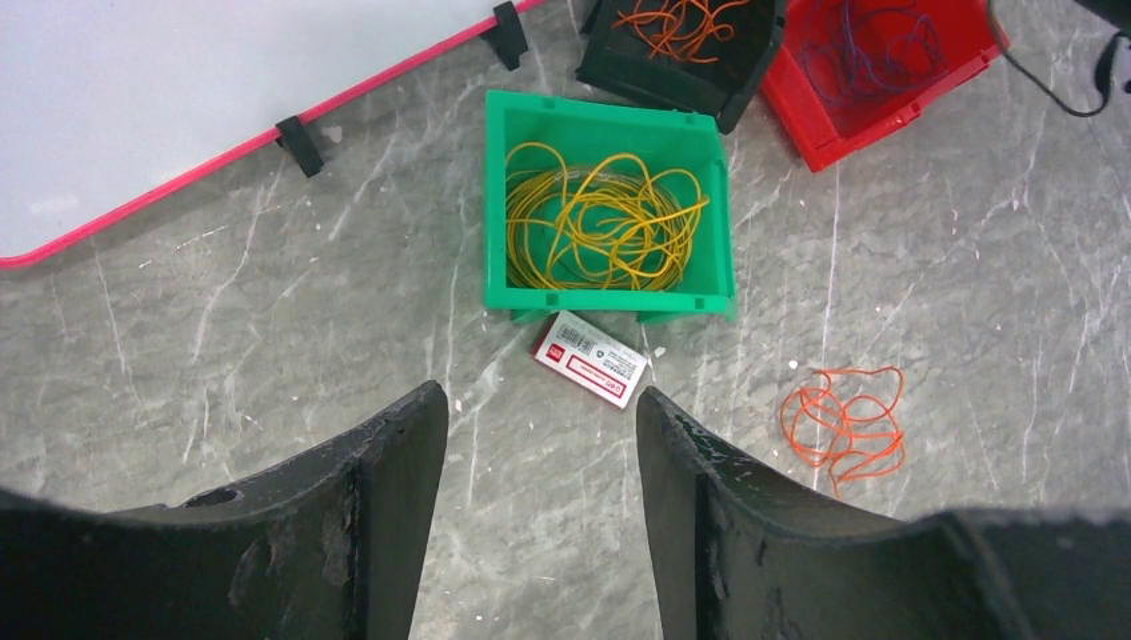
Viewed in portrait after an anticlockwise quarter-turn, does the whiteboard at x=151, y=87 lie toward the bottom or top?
bottom
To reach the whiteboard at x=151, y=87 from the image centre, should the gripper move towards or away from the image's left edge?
towards
